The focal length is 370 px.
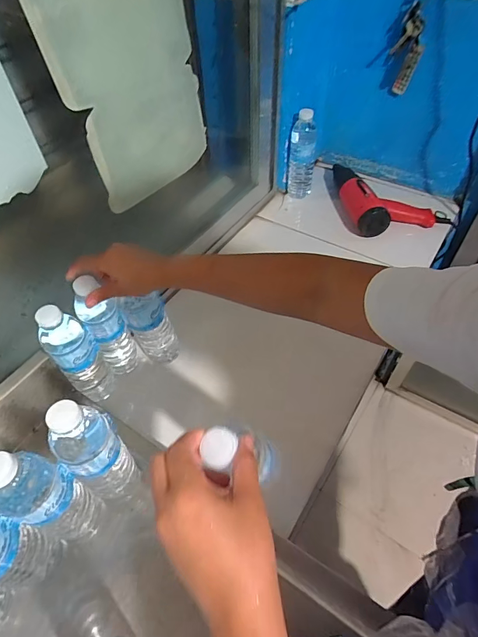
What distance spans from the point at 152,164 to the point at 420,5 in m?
0.602

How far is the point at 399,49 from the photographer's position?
763 mm

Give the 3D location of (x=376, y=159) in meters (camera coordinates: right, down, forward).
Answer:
(0.367, -0.423, 0.983)

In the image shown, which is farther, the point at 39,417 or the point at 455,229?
the point at 455,229

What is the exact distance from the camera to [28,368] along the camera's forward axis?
0.523 meters

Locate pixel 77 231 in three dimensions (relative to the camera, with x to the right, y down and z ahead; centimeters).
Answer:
(-35.6, -19.2, 81.5)

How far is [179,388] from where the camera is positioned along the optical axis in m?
0.642

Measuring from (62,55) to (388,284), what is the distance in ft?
1.414

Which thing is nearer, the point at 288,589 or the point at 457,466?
the point at 288,589

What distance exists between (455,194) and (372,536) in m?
1.095

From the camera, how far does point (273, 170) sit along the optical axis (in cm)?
92.9

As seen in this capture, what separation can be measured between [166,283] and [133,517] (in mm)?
317

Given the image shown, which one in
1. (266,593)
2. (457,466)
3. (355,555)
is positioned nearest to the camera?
(266,593)

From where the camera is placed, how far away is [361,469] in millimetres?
1403

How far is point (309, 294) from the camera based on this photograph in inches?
17.23

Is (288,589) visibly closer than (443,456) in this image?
Yes

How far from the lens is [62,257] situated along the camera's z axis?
817 mm

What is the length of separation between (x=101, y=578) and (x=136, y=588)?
0.156ft

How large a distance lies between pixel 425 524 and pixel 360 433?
1.173ft

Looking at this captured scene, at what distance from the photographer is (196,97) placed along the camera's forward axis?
1.997 feet

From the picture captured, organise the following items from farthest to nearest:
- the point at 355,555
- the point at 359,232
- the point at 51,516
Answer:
the point at 355,555 → the point at 359,232 → the point at 51,516

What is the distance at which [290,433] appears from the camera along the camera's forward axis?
0.627 m

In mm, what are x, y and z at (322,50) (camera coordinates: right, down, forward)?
(179, -578, 797)
